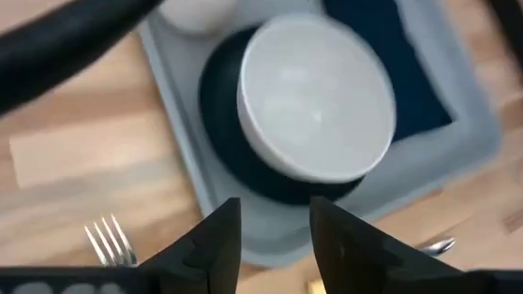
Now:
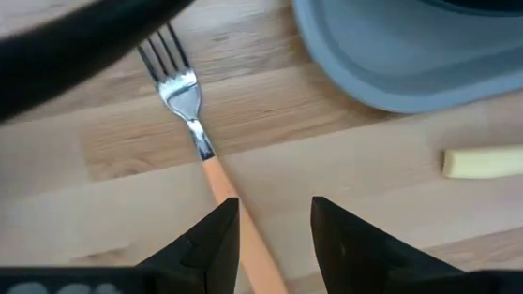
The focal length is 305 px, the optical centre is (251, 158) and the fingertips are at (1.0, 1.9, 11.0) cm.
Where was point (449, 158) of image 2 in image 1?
[310, 288]
